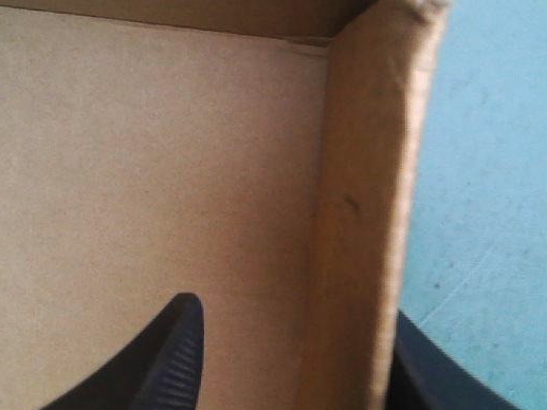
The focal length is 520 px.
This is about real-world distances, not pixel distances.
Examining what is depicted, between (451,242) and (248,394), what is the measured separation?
9.4 centimetres

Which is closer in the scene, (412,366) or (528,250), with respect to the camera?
(412,366)

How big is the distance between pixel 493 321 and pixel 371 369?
0.385 feet

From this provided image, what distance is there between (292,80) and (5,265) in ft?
0.41

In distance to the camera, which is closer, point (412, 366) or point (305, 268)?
point (412, 366)

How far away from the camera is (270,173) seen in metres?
0.19

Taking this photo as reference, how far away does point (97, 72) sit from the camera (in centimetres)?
18.4

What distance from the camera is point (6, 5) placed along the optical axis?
183mm

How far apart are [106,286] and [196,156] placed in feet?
0.19

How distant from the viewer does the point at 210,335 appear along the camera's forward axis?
195mm

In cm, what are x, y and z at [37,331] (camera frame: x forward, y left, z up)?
(19.9, 8.8, -4.7)

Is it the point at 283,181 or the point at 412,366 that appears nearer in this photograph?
the point at 412,366

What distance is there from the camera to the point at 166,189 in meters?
0.19

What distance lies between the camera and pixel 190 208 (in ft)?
0.62

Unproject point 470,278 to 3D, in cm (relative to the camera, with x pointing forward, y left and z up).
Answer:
(19.4, -7.2, -2.7)

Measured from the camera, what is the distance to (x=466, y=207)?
0.19 metres

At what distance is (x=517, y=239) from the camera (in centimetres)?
19.1

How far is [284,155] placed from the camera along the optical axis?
18.4cm

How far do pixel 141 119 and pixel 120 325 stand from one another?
3.03 inches

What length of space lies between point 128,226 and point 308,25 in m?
0.10

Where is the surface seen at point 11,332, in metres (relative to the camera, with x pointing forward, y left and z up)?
(0.199, 0.098, -0.048)
